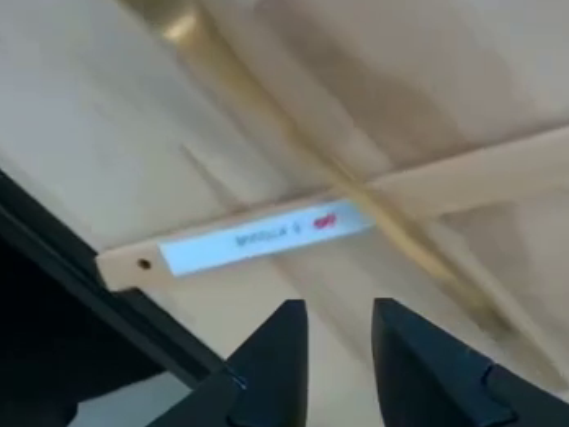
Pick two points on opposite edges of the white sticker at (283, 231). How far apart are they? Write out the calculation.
True size ~ 6.7 cm
Edges: (165, 260), (359, 214)
Size in the image = sqrt((359 - 165)**2 + (260 - 214)**2) = 199 px
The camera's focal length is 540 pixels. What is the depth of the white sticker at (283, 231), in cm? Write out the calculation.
Depth = focal length * true size / size in the image = 540 * 6.7 / 199 = 18.2 cm
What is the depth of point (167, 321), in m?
0.20
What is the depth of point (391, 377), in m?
0.09
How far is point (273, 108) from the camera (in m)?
0.16
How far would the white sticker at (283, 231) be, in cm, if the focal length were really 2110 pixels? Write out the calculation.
Depth = focal length * true size / size in the image = 2110 * 6.7 / 199 = 71.0 cm
